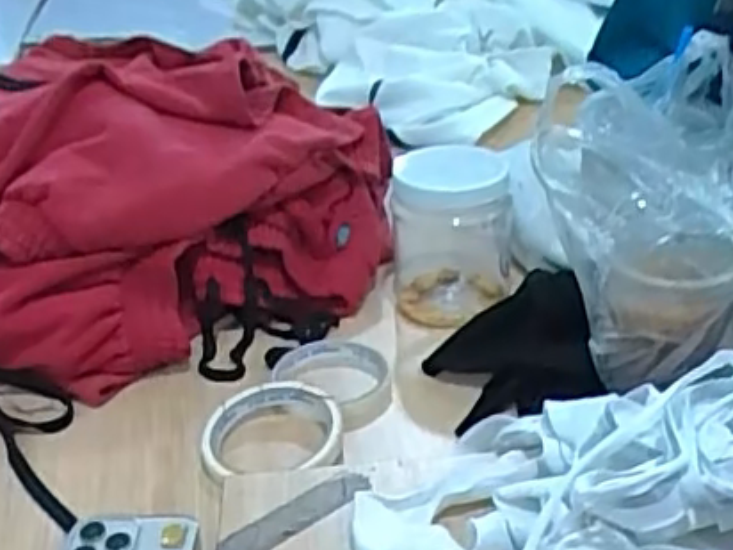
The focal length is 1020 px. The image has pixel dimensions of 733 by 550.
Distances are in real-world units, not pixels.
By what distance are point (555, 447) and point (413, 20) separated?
0.82 metres

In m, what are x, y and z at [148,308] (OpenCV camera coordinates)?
(-0.164, 0.026, 0.781)

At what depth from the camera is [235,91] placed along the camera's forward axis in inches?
33.96

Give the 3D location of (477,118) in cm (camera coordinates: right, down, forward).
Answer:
(12.6, -17.7, 116.2)

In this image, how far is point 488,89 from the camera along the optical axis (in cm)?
121.0

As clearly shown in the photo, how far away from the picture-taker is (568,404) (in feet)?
1.97

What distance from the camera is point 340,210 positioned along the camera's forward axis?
0.86 meters

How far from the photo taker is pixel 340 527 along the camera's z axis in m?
0.57

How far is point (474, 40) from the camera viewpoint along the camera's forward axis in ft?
4.10

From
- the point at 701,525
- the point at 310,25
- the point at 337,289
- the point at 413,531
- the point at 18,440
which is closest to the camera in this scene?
the point at 701,525

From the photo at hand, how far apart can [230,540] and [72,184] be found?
332 mm

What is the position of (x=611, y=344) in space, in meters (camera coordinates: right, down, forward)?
(0.162, 0.046, 0.671)

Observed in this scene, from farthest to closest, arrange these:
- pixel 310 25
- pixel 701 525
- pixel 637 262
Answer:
pixel 310 25, pixel 637 262, pixel 701 525

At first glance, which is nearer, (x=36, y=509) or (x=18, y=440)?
(x=36, y=509)

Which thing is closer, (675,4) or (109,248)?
(109,248)

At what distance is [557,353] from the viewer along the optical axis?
73.2 centimetres

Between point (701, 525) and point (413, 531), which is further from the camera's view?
point (413, 531)

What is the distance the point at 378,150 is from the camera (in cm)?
87.6

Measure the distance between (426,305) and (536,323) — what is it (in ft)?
0.43

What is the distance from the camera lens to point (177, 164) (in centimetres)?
78.0

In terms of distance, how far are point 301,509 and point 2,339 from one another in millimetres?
288

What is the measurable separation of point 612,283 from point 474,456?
136 mm

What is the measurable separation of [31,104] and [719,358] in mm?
589
